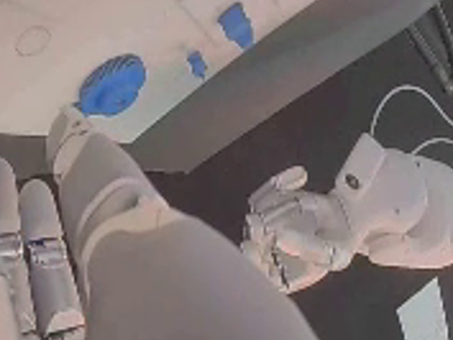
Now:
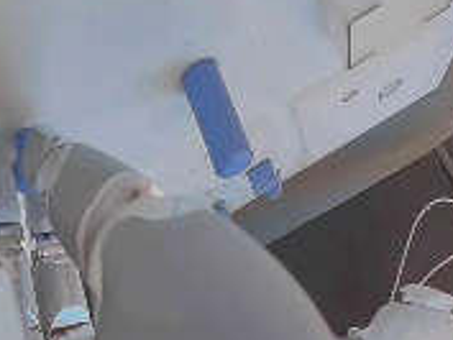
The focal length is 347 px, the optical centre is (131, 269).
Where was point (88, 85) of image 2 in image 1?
out of view
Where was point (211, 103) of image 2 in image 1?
out of view
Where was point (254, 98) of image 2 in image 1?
out of view
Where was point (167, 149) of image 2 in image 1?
out of view
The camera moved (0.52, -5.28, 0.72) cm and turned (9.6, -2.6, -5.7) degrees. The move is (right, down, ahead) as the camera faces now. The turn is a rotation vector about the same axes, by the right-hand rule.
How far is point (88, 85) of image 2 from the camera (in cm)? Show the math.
Match in image 1: out of view, so can't triangulate
Depth by eye ~ 13.1 cm
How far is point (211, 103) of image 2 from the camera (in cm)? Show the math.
Match in image 1: out of view, so can't triangulate
Depth by eye ~ 12.6 cm
